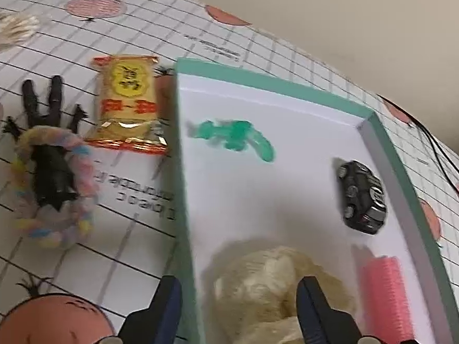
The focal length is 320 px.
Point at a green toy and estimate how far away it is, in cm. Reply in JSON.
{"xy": [233, 135], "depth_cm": 24.0}
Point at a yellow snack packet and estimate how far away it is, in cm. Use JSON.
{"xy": [128, 100], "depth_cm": 20.6}
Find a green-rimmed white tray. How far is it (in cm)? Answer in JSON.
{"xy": [290, 192], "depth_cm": 24.9}
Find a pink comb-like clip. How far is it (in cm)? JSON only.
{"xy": [386, 298], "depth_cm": 21.0}
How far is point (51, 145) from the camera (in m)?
0.161
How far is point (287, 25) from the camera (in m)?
0.427
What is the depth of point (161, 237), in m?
0.192
